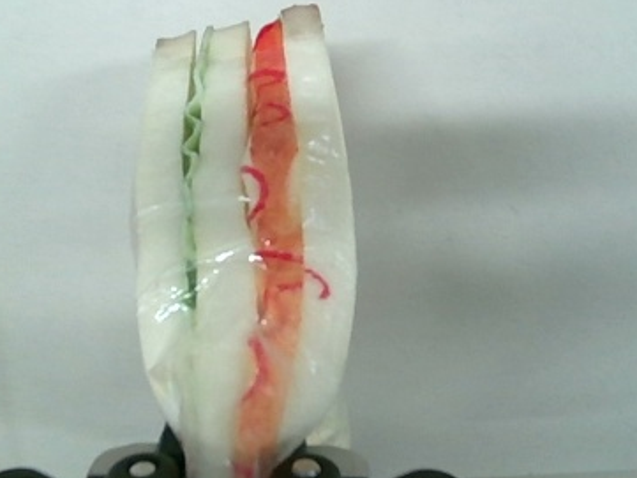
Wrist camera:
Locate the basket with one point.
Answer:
Not in the image.
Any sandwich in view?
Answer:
Yes.
